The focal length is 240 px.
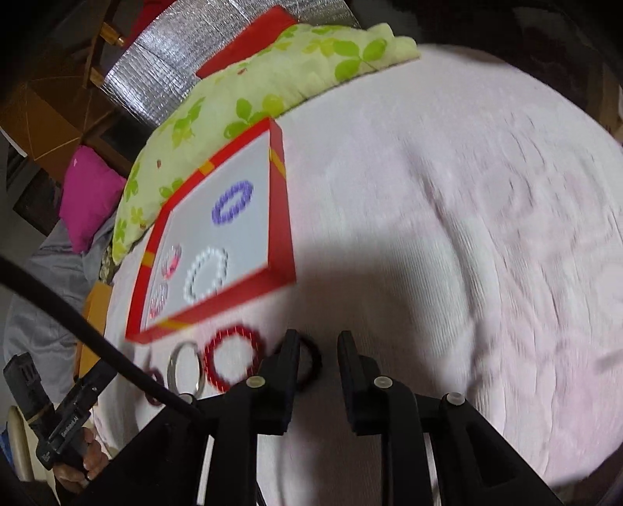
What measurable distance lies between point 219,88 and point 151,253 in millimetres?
334

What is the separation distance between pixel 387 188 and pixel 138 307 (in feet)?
1.151

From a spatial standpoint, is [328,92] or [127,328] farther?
[328,92]

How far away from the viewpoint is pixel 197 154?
1.225ft

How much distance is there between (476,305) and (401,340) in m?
0.045

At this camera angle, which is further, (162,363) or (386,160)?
(162,363)

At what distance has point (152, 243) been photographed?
1.099ft

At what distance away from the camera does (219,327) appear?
19.2 cm

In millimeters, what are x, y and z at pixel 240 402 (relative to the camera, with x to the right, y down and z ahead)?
(-25, 42, 68)

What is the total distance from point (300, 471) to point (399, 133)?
11.26 inches

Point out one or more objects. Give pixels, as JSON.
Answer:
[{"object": "black ring", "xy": [307, 360]}]

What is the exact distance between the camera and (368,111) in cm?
23.5

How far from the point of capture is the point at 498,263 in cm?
10.7

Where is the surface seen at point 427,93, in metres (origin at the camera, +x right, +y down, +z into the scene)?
(0.135, -0.219, 0.205)

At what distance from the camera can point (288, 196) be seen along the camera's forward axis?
8.72 inches

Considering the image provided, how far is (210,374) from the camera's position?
0.175 meters

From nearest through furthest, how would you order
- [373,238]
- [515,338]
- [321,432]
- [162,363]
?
1. [515,338]
2. [321,432]
3. [373,238]
4. [162,363]

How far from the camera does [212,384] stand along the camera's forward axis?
170 mm
